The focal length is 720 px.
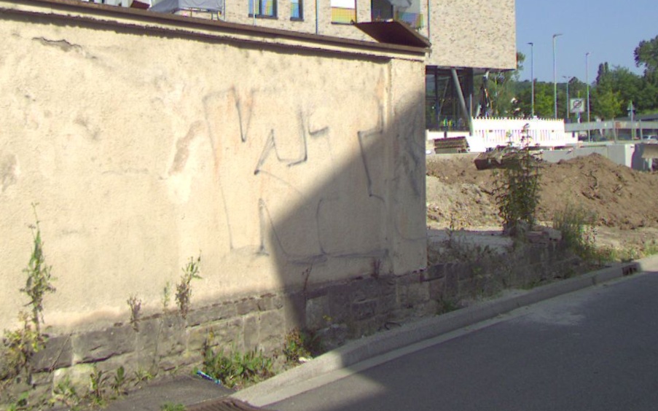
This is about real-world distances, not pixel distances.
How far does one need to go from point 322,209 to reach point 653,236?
9.20m

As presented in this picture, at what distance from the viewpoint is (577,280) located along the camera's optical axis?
9.43 metres

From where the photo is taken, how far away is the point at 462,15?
48480 millimetres

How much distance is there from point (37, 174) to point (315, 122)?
8.63ft

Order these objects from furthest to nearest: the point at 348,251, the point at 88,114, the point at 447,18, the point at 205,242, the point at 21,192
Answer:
the point at 447,18, the point at 348,251, the point at 205,242, the point at 88,114, the point at 21,192

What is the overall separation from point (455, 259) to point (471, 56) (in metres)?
43.2

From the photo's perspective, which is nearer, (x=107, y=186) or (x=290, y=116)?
(x=107, y=186)

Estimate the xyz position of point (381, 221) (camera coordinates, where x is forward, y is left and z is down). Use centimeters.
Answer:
(696, -46, 13)

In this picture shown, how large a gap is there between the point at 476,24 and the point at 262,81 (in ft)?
152

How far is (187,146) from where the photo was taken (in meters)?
5.20

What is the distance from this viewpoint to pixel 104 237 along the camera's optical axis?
466cm

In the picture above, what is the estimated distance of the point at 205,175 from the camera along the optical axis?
534cm

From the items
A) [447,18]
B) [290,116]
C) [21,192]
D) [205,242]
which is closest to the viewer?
[21,192]

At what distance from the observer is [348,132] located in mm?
6578

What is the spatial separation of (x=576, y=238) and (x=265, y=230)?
6.18 metres

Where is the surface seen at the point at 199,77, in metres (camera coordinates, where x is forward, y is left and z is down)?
(5.22, 0.95, -0.91)

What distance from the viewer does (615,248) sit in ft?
37.6

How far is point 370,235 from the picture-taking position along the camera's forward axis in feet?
22.4

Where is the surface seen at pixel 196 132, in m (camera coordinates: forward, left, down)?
(5.21, 0.97, -0.51)

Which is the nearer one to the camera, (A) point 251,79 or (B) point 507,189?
(A) point 251,79

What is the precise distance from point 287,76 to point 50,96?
220cm

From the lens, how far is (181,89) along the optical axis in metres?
5.13

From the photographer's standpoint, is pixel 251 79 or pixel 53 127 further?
pixel 251 79
